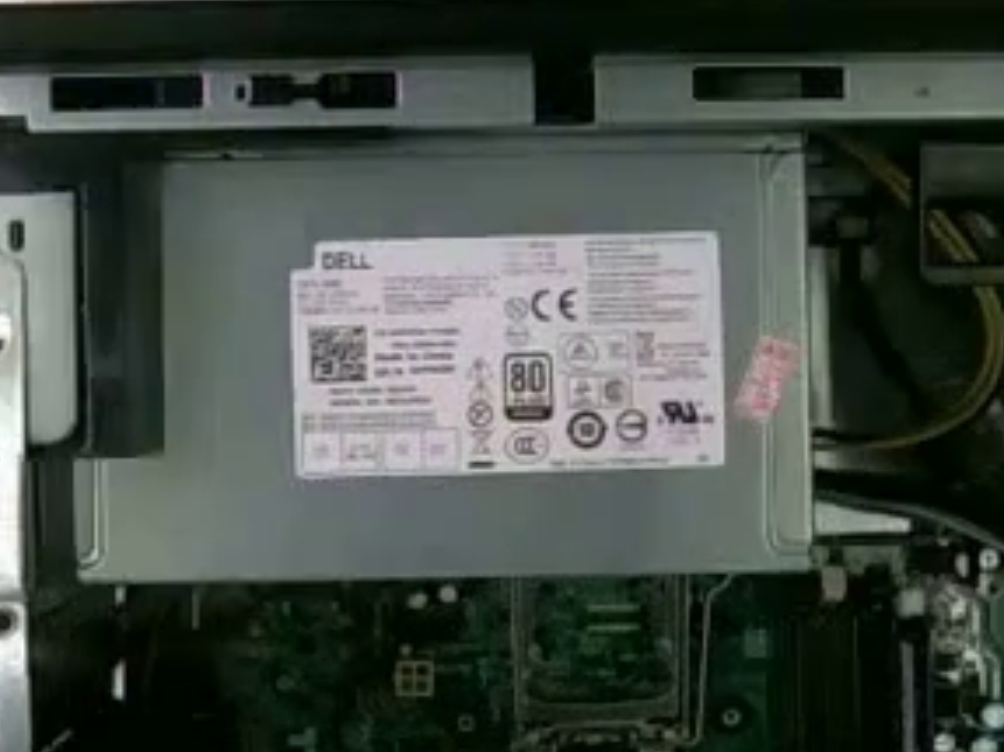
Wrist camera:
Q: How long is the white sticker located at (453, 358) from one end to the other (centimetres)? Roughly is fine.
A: Approx. 8 centimetres
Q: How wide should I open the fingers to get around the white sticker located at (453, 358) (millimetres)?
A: Approx. 42 millimetres
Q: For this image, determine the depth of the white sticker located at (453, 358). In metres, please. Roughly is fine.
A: Approx. 0.25 metres
